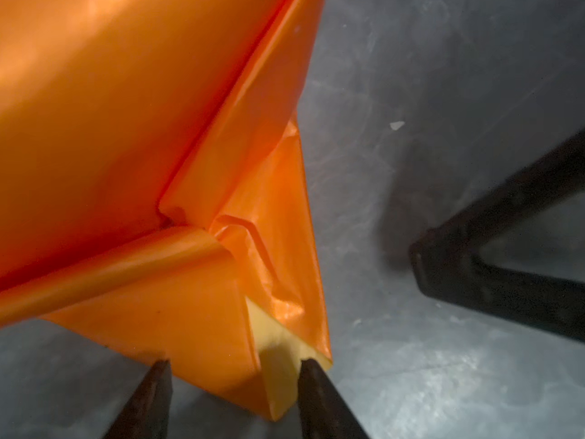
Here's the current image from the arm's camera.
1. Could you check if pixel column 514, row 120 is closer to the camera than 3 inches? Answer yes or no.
No
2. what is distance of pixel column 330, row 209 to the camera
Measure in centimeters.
Pixel column 330, row 209 sits about 12.3 centimeters away.
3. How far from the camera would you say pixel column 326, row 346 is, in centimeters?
Somewhere near 10.8 centimeters.
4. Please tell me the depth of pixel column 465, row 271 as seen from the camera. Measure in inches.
Close to 3.7 inches.
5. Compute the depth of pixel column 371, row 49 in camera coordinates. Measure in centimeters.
Approximately 14.6 centimeters.
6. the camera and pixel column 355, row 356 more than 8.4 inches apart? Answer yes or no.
No
